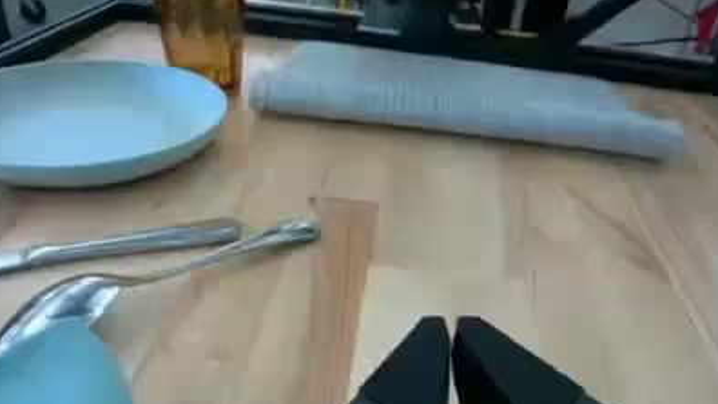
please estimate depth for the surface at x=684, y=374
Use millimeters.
252

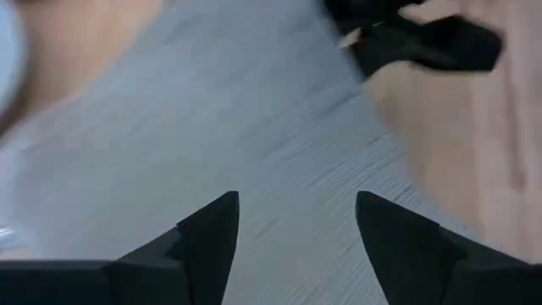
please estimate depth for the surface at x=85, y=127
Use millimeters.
227

